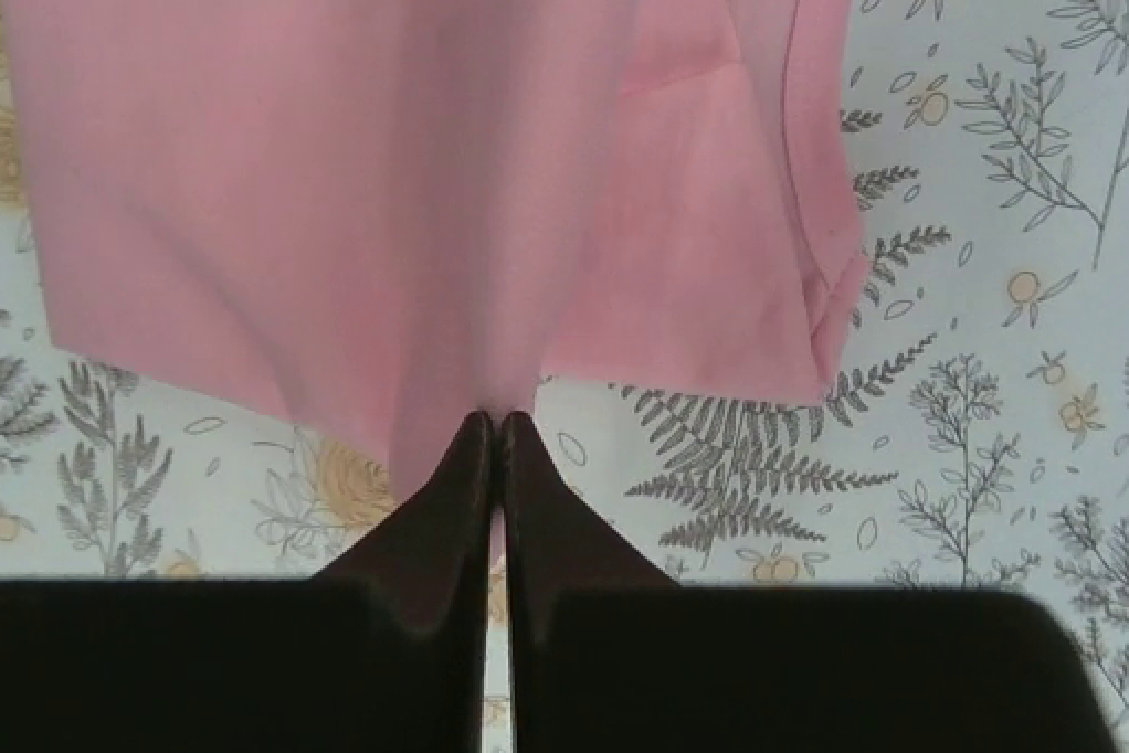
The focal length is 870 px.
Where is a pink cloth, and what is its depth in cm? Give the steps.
Pixel: (429, 87)
Endpoints: (23, 136), (838, 136)
Apparent size = 838 - 23 = 815 px
True size ~ 21.7 cm
Distance = focal length * true size / apparent size = 870 * 21.7 / 815 = 23.2 cm
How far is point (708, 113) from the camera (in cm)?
22.2
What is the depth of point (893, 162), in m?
0.226
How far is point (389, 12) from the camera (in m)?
0.220
